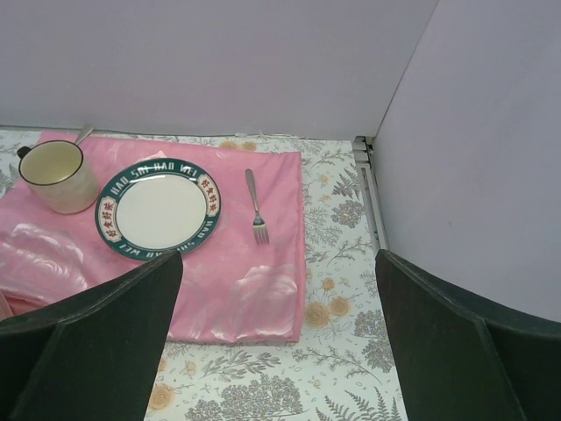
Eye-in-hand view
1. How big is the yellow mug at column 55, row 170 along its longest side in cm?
Around 11.6 centimetres, longest side.
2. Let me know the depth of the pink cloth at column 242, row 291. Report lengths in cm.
The camera is 52.2 centimetres from the pink cloth at column 242, row 291.
